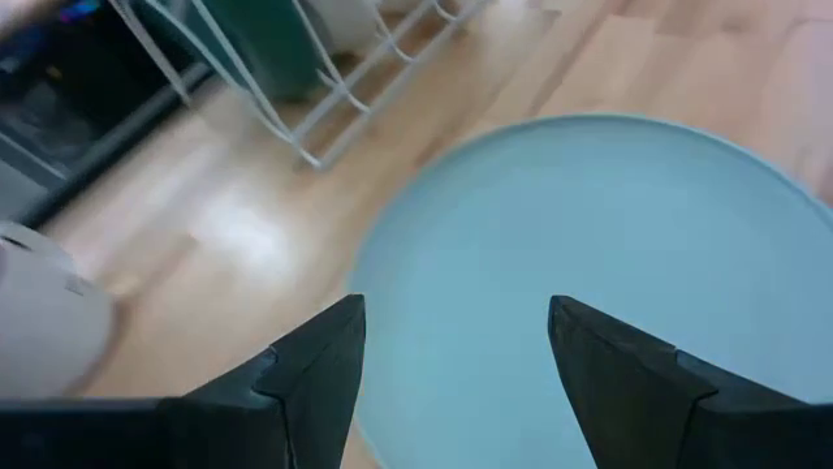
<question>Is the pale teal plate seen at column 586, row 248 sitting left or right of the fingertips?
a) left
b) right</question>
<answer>b) right</answer>
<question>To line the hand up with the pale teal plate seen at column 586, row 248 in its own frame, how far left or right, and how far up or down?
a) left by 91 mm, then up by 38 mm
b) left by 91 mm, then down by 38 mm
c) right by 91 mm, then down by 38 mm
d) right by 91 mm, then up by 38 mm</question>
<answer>c) right by 91 mm, then down by 38 mm</answer>
